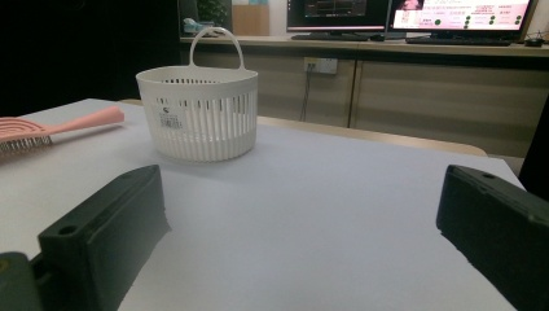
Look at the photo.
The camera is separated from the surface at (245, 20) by 4.167m.
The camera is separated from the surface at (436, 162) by 0.356m.
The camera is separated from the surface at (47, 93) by 0.901m.
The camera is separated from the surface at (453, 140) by 1.410m.
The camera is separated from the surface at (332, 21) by 1.699m.
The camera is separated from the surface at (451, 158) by 0.366m.
